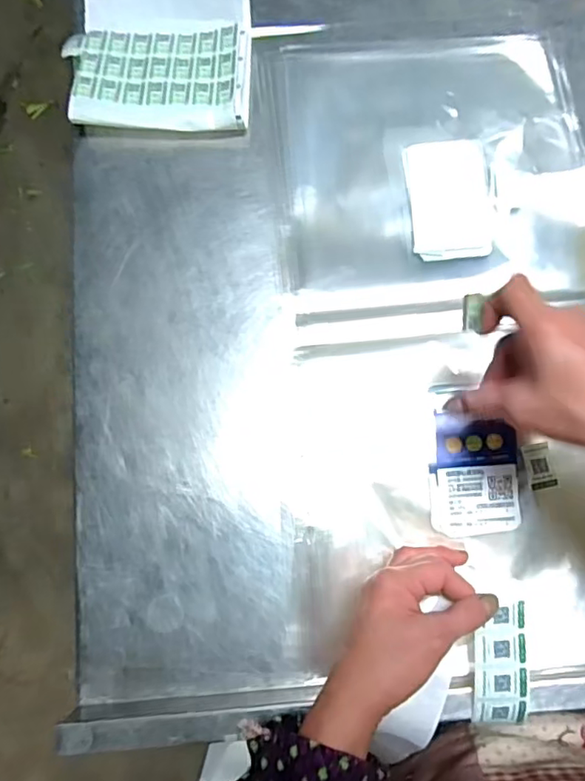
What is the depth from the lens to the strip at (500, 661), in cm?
39.6
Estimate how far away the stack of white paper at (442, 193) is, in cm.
48.4
